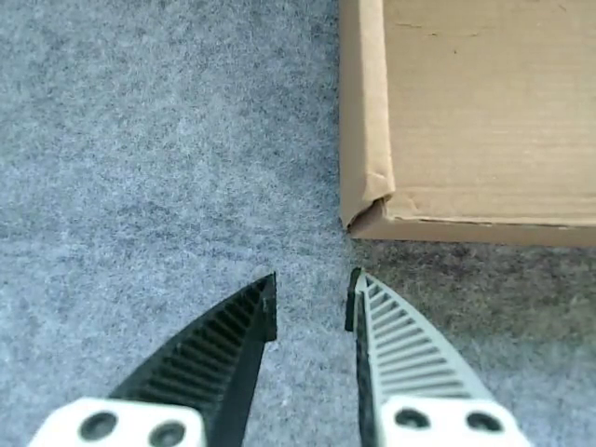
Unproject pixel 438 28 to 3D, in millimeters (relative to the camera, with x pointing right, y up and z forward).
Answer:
(55, 76, 166)

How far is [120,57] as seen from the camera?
168mm

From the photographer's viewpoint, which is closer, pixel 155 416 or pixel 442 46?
pixel 155 416

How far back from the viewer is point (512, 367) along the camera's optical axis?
0.497 feet

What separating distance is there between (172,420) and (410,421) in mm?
43

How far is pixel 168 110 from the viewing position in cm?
16.4

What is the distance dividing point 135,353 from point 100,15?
134 millimetres

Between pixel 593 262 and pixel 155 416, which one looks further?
pixel 593 262

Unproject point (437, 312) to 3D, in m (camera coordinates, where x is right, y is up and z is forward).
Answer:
(0.051, -0.033, 0.154)

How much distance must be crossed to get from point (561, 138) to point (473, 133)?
0.033 m

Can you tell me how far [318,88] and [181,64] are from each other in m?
0.055

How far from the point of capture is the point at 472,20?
166 millimetres

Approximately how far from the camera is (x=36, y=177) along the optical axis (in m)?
0.162

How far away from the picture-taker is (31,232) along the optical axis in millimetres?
160

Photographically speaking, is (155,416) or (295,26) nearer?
(155,416)

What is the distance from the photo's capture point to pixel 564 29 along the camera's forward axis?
165 millimetres

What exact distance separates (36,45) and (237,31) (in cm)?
8.1

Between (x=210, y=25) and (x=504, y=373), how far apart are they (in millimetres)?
173

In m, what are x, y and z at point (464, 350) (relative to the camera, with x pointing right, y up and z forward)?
(0.060, -0.046, 0.152)

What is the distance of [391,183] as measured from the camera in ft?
0.311

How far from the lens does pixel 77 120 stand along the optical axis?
0.540 ft
